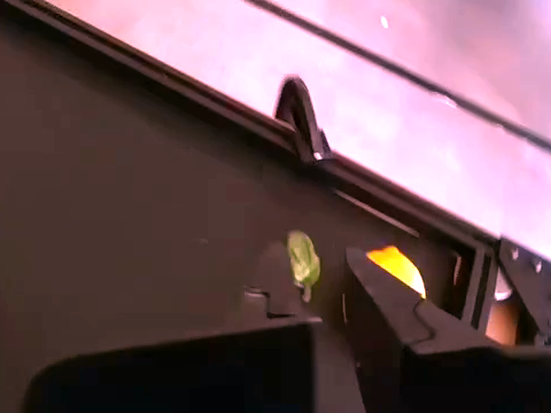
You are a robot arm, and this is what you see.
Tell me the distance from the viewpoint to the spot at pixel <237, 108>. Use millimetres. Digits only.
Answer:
308
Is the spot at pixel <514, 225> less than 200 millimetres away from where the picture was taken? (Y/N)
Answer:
N
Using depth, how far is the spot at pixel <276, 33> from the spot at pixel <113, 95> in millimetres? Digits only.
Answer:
172
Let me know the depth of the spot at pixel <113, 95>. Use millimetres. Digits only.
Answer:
308
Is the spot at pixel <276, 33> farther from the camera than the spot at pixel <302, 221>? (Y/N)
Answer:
Y
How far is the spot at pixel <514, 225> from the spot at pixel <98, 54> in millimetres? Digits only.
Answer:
450
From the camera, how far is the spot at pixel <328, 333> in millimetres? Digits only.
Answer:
251
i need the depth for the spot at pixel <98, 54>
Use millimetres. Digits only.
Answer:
311
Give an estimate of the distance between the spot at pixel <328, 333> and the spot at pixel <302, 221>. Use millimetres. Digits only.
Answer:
83
